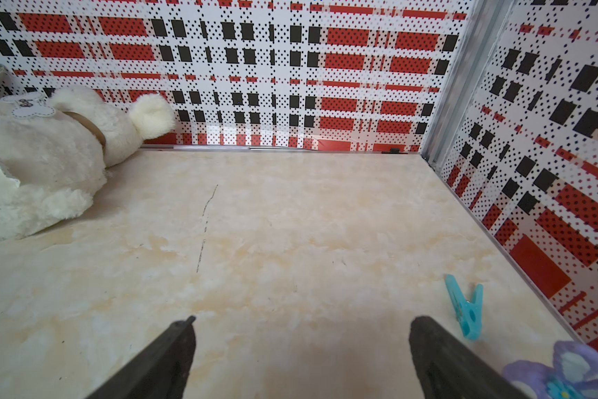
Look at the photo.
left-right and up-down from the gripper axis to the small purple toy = 149 millimetres right; 57 millimetres down
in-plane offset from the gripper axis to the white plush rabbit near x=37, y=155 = 268 millimetres left; 26 millimetres up
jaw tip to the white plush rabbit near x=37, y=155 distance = 316 millimetres
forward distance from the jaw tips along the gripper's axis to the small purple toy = 18 millimetres
